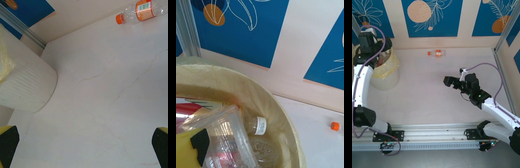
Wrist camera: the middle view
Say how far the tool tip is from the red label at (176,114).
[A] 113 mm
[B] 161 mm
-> B
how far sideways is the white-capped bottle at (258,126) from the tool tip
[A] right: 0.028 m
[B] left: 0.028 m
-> B
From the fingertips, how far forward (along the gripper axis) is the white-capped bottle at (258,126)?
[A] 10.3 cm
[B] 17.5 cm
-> A
